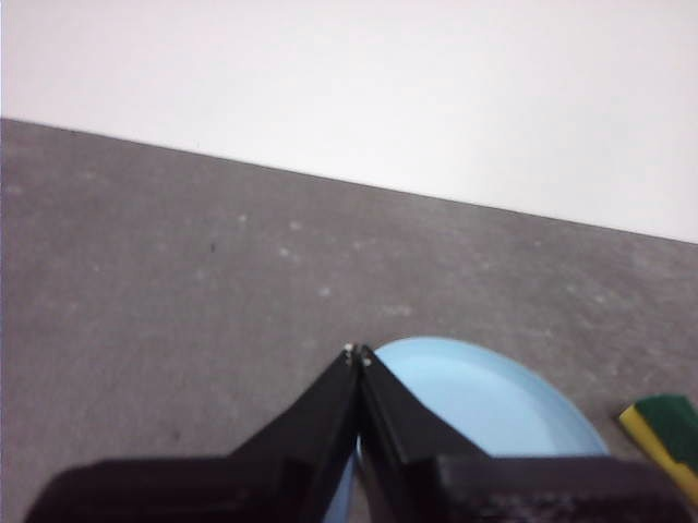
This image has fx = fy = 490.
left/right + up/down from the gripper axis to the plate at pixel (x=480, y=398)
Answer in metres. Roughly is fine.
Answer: right: 0.11 metres and down: 0.19 metres
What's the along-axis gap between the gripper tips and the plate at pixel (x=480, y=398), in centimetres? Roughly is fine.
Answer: approximately 24 centimetres
